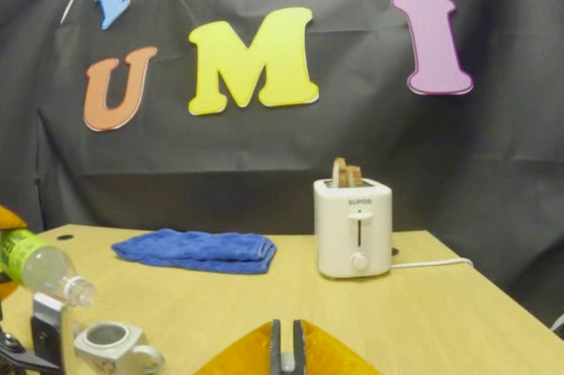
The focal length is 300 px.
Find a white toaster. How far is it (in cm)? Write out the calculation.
Position in the image: (352, 226)
Edge pixels: (314, 228), (391, 228)
Span in the image = 391 - 314 = 77 px
Actual span: about 12.6 cm
Distance = focal length * actual span / span in the image = 300 * 12.6 / 77 = 49.1 cm
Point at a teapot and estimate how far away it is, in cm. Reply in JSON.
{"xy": [115, 348], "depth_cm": 19.3}
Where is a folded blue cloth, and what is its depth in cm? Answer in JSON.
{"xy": [195, 249], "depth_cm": 59.6}
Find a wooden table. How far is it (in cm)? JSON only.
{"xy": [440, 342], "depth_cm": 26.9}
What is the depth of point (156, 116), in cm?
79.1
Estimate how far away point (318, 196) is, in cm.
49.9
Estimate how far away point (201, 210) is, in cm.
78.2
